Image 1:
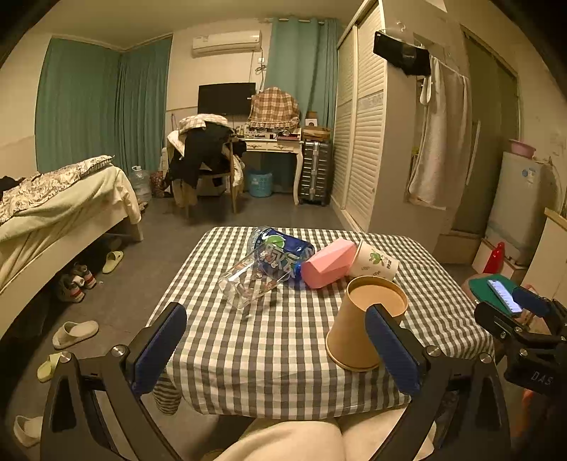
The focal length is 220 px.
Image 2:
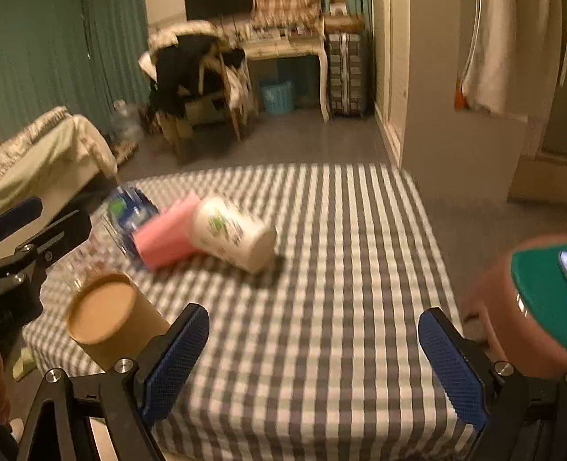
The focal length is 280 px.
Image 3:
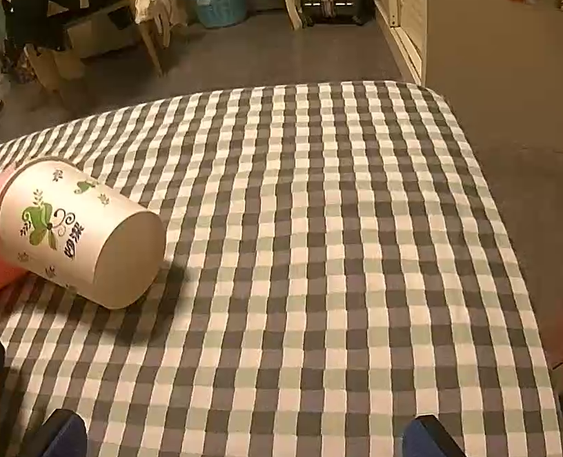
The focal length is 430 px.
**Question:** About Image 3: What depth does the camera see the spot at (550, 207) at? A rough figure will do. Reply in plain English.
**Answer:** The range from the camera to the spot at (550, 207) is 94 cm.

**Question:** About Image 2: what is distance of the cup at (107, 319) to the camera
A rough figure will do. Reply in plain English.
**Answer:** In camera coordinates, the cup at (107, 319) has a depth of 18 cm.

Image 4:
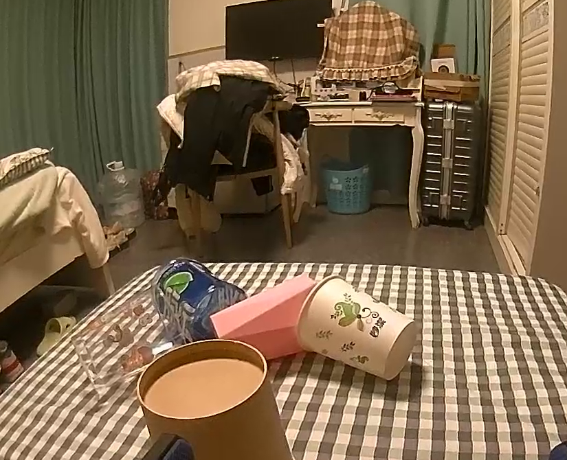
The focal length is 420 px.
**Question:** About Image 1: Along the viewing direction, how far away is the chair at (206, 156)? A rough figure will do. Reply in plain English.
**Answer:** The z-distance from the camera to the chair at (206, 156) is 144 cm.

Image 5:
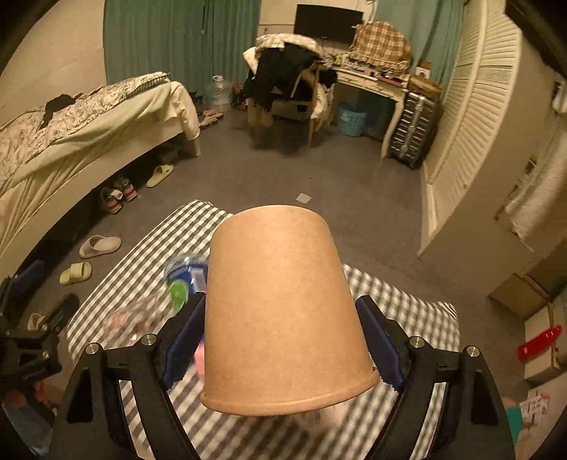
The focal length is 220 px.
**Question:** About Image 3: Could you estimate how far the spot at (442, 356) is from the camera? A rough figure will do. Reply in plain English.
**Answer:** The depth of the spot at (442, 356) is 16 cm.

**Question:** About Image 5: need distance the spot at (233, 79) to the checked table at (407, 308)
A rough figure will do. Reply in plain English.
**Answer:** The checked table at (407, 308) lies at a distance from the spot at (233, 79) of about 333 cm.

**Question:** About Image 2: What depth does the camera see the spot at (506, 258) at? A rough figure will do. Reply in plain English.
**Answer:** Looking through the camera, the spot at (506, 258) is about 32 cm away.

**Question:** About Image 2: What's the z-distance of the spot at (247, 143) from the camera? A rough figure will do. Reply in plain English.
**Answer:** Judging by eye, the spot at (247, 143) is 194 cm from the camera.

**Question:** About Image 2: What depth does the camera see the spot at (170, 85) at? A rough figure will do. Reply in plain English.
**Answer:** Along the camera's viewing axis, the spot at (170, 85) is 136 cm out.

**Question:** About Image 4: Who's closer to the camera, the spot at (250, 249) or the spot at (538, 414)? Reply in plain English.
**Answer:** Comparing the spot at (250, 249) and the spot at (538, 414), the smaller distance from the camera belongs to the spot at (538, 414).

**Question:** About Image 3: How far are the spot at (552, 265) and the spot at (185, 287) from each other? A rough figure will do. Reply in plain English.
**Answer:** The distance from the spot at (552, 265) to the spot at (185, 287) is 89 cm.

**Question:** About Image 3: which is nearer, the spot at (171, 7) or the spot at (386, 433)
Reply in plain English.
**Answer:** The spot at (171, 7) and the spot at (386, 433) differ in depth, and the closer of them is the spot at (386, 433).

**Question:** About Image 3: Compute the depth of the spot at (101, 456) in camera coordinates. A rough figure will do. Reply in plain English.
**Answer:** The scene depth at the spot at (101, 456) is 15 cm.

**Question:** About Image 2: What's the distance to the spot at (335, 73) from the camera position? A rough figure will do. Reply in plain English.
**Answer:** The scene depth at the spot at (335, 73) is 188 cm.

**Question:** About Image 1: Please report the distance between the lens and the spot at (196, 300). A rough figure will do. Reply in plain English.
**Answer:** Seen from the camera, the spot at (196, 300) lies at a depth of 31 cm.

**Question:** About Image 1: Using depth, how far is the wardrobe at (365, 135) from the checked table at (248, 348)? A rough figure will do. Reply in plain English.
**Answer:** The Euclidean distance from the wardrobe at (365, 135) to the checked table at (248, 348) measures 169 cm.

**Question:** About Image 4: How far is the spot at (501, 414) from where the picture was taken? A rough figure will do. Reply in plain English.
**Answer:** The image puts the spot at (501, 414) at a depth of 25 cm.

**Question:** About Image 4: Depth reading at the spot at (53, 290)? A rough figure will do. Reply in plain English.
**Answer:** The camera's distance to the spot at (53, 290) comes out to 181 cm.

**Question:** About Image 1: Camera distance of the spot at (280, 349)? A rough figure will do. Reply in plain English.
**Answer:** The z-distance from the camera to the spot at (280, 349) is 25 cm.

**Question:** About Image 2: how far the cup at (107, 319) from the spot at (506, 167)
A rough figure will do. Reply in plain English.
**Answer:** The direct distance between the cup at (107, 319) and the spot at (506, 167) works out to 146 cm.

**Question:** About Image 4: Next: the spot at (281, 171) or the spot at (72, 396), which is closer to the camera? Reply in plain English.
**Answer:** For the spot at (281, 171) versus the spot at (72, 396), closer to the camera is the spot at (72, 396).

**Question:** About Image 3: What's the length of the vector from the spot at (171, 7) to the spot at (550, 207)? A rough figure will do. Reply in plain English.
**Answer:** The actual distance between the spot at (171, 7) and the spot at (550, 207) is close to 216 cm.

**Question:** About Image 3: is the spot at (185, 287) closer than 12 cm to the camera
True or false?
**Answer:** False.

